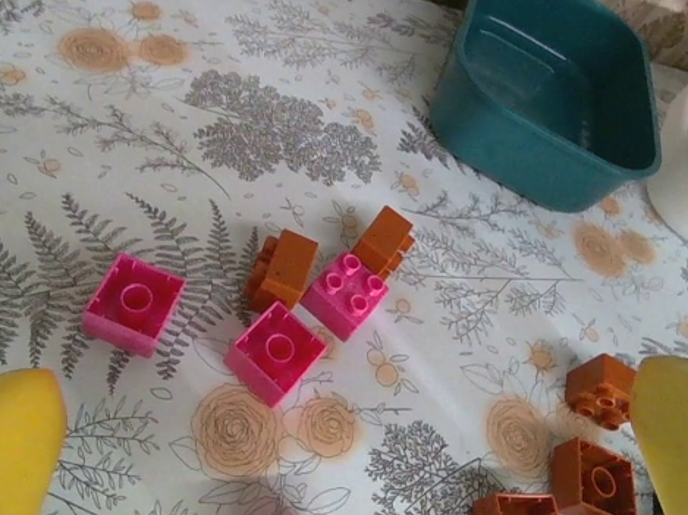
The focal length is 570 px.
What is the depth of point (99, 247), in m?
0.27
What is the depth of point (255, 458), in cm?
24.1
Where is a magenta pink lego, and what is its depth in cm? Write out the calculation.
Pixel: (129, 310)
Edges: (114, 344), (149, 265)
Size in pixels = sqrt((149 - 114)^2 + (344 - 265)^2) = 86 px
True size: about 3.6 cm
Depth = focal length * true size / size in pixels = 570 * 3.6 / 86 = 23.9 cm
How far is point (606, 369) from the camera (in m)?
0.30
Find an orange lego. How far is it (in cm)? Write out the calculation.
Pixel: (386, 239)
Edges: (368, 229), (403, 256)
Size in pixels = sqrt((403 - 368)^2 + (256 - 229)^2) = 44 px
True size: about 2.4 cm
Depth = focal length * true size / size in pixels = 570 * 2.4 / 44 = 31.1 cm
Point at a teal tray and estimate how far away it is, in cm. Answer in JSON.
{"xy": [543, 97], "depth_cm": 51.6}
